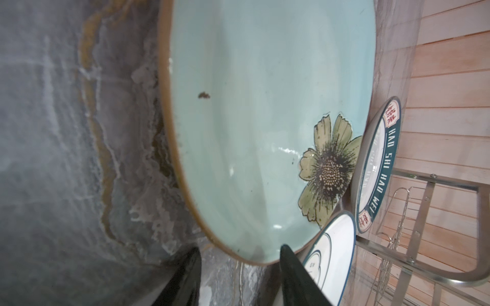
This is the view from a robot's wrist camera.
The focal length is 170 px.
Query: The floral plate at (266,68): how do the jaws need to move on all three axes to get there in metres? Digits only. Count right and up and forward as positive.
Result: (0.013, 0.086, 0.038)
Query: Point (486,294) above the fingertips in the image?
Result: no
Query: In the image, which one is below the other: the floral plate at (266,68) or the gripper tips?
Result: the gripper tips
